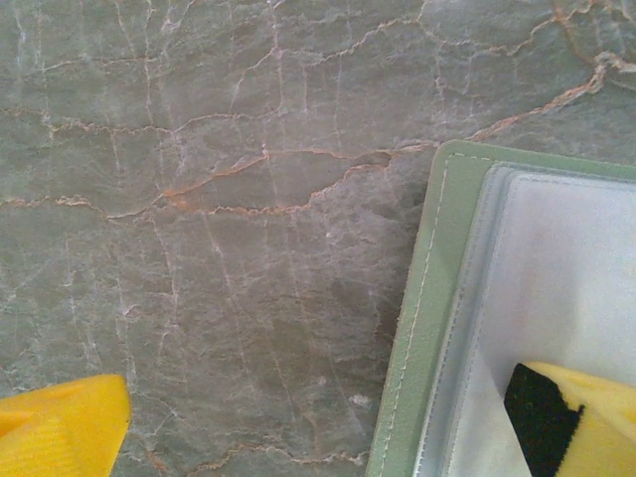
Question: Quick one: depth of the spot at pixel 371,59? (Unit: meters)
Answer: 0.108 m.

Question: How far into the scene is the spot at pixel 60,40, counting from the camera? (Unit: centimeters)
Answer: 13.8 cm.

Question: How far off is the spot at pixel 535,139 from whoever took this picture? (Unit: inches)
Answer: 3.8 in.

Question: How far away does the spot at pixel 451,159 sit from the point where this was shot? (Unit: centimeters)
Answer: 10.1 cm.

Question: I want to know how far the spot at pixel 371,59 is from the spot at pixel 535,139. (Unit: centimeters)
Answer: 4.8 cm.

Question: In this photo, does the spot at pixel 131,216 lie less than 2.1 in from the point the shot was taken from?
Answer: No.

